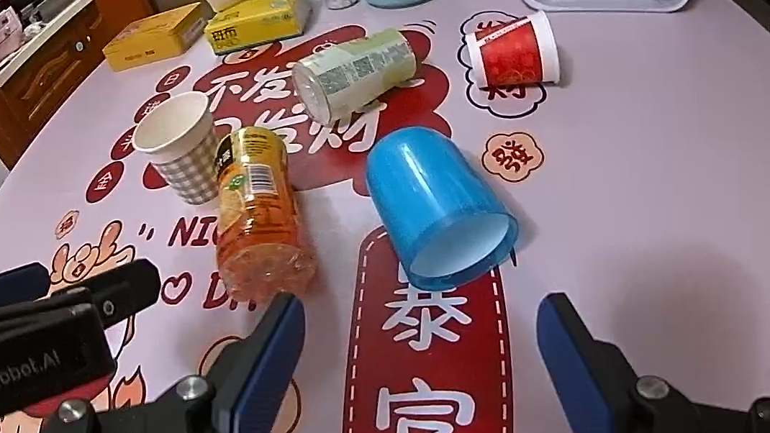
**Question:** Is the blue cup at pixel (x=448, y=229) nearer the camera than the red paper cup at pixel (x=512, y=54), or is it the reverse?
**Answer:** blue cup

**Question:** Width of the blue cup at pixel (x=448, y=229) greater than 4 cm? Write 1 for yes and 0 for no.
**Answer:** 1

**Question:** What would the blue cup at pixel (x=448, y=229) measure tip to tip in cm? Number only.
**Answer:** 10.9

